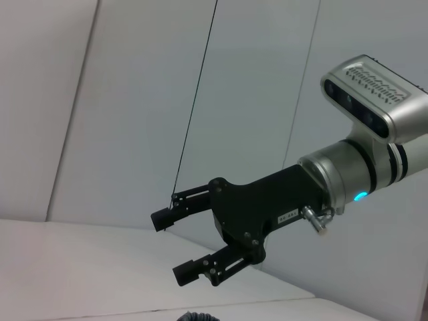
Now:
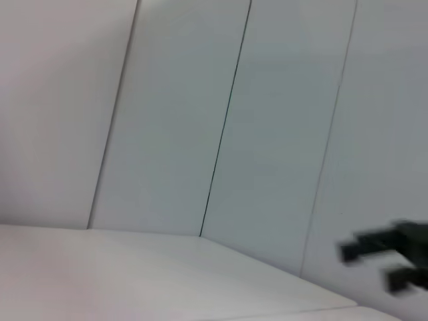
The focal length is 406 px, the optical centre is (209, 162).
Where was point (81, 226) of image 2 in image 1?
[40, 218]
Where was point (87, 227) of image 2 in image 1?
[46, 220]
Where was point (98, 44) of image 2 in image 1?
[59, 31]
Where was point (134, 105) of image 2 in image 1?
[97, 96]
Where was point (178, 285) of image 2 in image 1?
[134, 277]
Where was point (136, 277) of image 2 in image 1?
[91, 269]
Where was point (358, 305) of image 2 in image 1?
[315, 297]
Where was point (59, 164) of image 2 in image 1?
[16, 155]
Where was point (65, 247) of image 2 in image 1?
[18, 239]
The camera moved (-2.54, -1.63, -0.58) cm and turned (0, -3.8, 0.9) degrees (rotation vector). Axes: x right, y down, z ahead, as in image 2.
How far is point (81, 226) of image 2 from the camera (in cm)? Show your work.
Match in image 1: (40, 218)
Lens distortion: small
Corrected for the turn = (40, 218) rotated by (0, 3.8, -0.9) degrees = (72, 219)
Parallax in x = 72 − 81 = -9 px, too small to triangulate
Estimated depth ≈ 107.8 cm
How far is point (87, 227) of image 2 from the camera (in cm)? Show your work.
Match in image 1: (46, 220)
Lens distortion: small
Corrected for the turn = (46, 220) rotated by (0, 3.8, -0.9) degrees = (77, 221)
Parallax in x = 77 − 87 = -10 px
Pixels from centre = 77 − 209 = -132 px
Depth = (focal length × move right − pixels from centre × move ahead) / parallax = (406 × (-2.54) − (-132) × (-0.58)) / (-10) = (-1031.24 − 76.56) / (-10) = -1107.8 / (-10) = 110.8 cm
